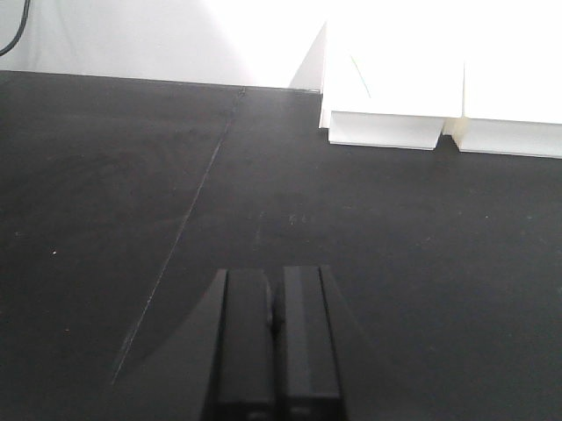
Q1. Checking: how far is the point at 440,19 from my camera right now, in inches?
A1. 25.7 in

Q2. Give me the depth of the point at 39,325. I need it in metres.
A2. 0.294 m

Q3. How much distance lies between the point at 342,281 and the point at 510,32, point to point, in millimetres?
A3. 523 mm

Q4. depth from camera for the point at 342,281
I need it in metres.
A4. 0.340 m

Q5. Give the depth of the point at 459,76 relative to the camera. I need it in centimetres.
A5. 50.8 cm

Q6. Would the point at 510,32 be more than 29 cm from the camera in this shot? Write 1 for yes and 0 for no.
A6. 1

